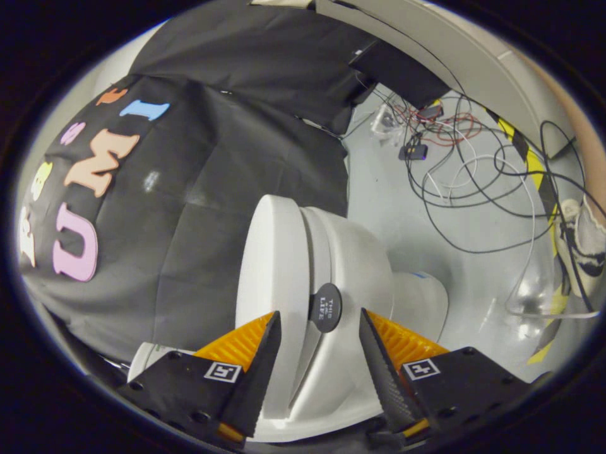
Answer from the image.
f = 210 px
Query: What is the direct line distance between the small square black-and-white marker tag at 223,371 and the surface at 319,191, in m? A rough figure will do.
Result: 0.92 m
Query: What's the distance from my viewpoint to the surface at 247,169, in m? A rough figure will do.
Result: 0.81 m
Query: What's nearer the camera in this picture, the surface at 472,263 or the small square black-and-white marker tag at 223,371?
Result: The small square black-and-white marker tag at 223,371
Query: Which one is more in the foreground, the surface at 319,191 or the surface at 185,337?
Result: The surface at 185,337
